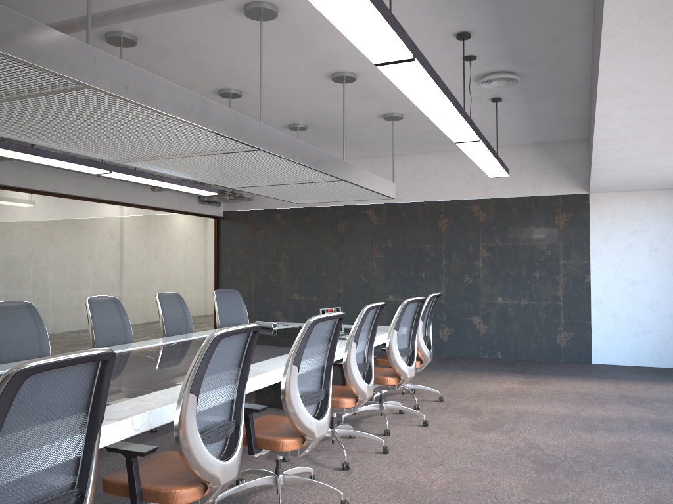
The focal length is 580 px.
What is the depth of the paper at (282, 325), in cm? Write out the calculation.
Opposite edges: (255, 322), (303, 324)
True size ≈ 56.2 cm
Size in the image = √((303 - 255)² + (324 - 322)²) = 48 px
Distance from the camera = focal length × true size / size in the image = 580 × 56.2 / 48 = 679.1 cm
